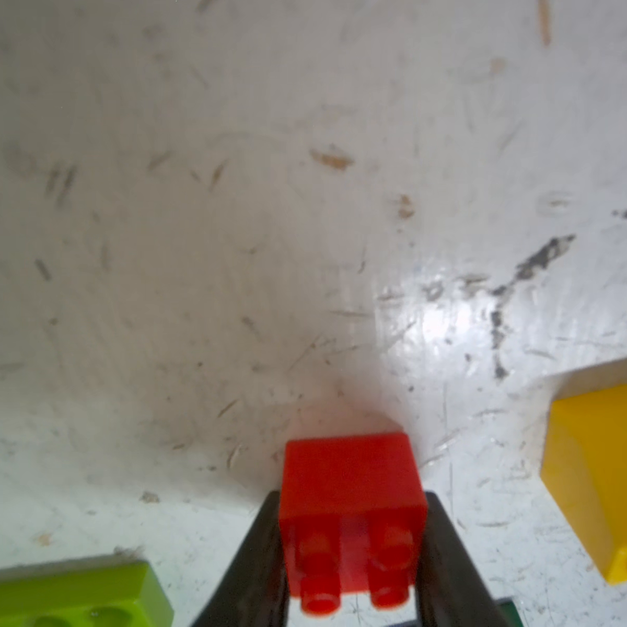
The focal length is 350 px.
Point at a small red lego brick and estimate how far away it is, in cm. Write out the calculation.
Location: (352, 517)
Opposite edges: (280, 530), (426, 519)
Size in the image = √((426 − 280)² + (530 − 519)²) = 146 px
Actual size ≈ 3.1 cm
Depth = focal length × actual size / size in the image = 350 × 3.1 / 146 = 7.4 cm
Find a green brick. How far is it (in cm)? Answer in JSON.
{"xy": [115, 595], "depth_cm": 9.6}
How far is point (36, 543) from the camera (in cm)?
9.3
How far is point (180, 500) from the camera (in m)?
0.09
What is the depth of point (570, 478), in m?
0.09
